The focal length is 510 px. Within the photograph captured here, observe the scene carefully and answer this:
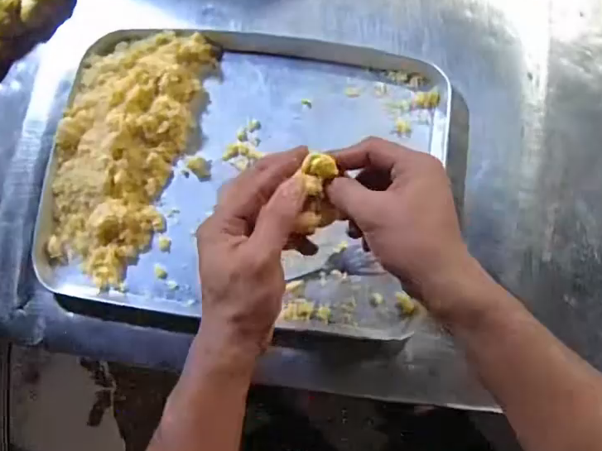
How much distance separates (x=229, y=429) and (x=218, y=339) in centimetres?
6.6

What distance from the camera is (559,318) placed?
1.550ft

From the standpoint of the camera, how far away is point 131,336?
47.9 cm

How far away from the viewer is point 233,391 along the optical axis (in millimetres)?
342

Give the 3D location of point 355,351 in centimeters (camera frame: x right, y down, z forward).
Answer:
(5.2, 12.1, 48.0)

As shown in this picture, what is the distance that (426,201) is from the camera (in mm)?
345

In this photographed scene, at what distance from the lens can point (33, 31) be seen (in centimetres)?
54.1

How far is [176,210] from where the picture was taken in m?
0.513

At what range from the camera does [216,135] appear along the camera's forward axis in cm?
52.7

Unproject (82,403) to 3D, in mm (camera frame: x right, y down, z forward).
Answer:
(-638, 479, 1297)

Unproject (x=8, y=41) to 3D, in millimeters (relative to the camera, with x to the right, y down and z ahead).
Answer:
(-370, -246, 536)

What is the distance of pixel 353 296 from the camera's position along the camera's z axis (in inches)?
19.41

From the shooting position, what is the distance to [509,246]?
1.615 feet
